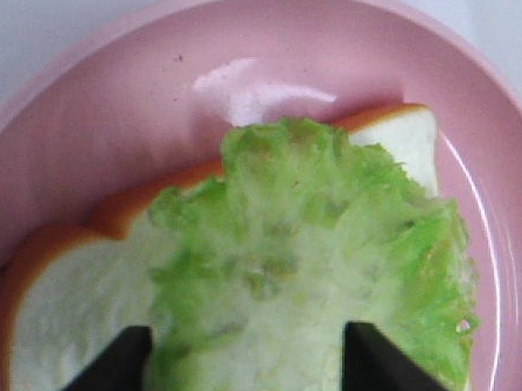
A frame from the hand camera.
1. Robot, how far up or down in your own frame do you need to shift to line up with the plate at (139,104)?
46 mm up
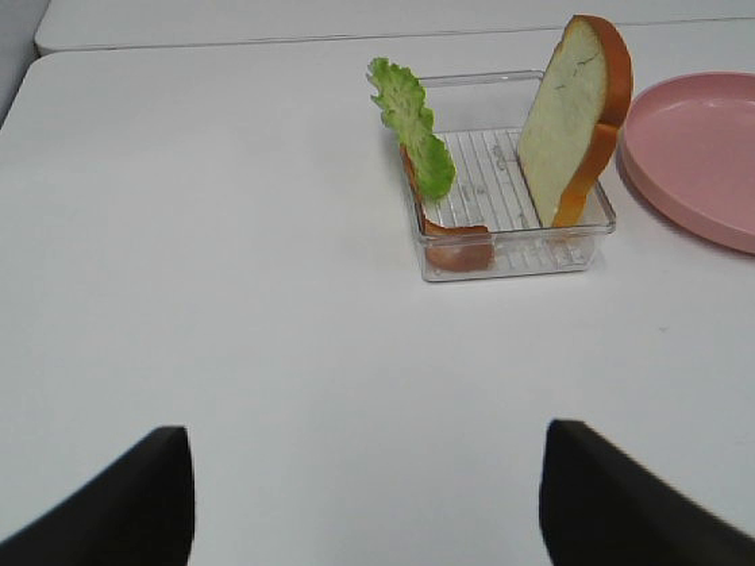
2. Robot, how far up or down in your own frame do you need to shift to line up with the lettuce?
20 mm up
